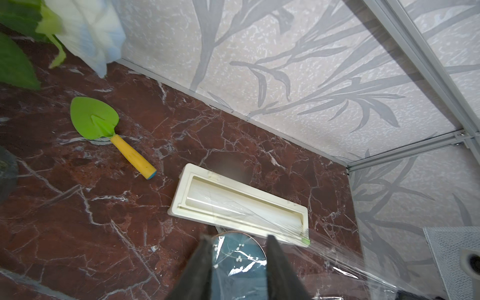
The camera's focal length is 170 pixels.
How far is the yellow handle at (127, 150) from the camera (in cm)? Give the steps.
Physical size ≈ 10.3 cm
Endpoints: (113, 136), (152, 175)
Size in the image = √((152 - 113)² + (175 - 136)²) = 55 px
Distance from the camera = focal length × physical size / size in the image = 170 × 10.3 / 55 = 31.8 cm
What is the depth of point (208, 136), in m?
0.47
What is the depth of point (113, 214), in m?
0.31
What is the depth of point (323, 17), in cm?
32.9
